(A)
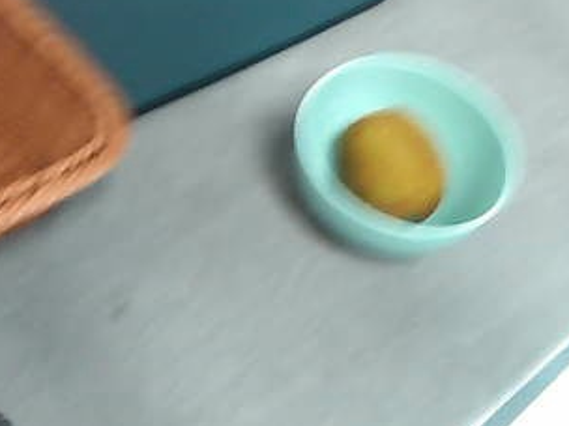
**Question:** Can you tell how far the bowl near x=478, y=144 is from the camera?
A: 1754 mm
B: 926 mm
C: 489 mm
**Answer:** C

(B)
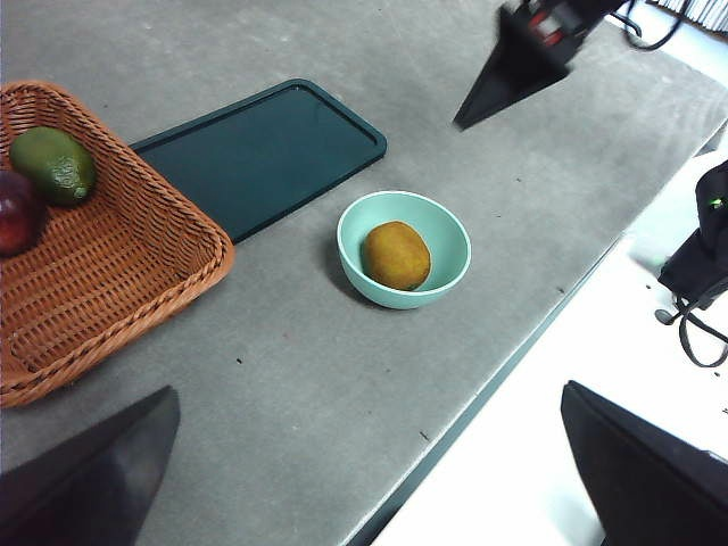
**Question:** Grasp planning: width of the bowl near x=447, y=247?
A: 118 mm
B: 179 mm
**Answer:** A

